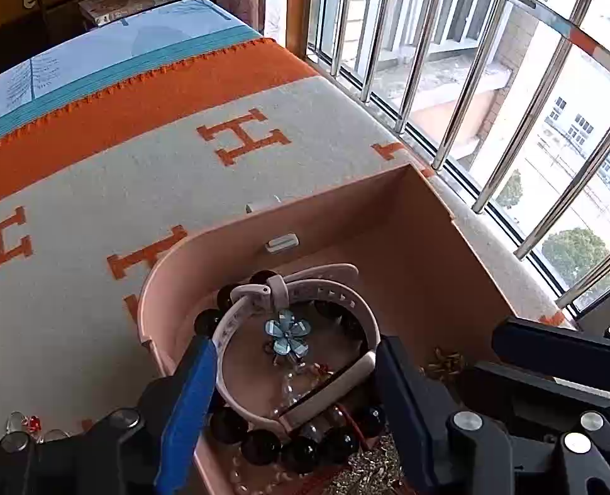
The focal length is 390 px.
**Please identify which of pixel column 301, row 188 and the watch near column 331, row 291 is nearest the camera.**
That would be the watch near column 331, row 291.

**So how far away from us is the pink tray near column 419, row 225 in this picture? Use centimetres.**
17.6 cm from the camera.

**Between pixel column 214, row 102 and pixel column 374, row 92, what's closest to the camera?**
Pixel column 214, row 102, by the look of it.

**is pixel column 301, row 179 more distant from the lens than pixel column 94, row 274**
Yes

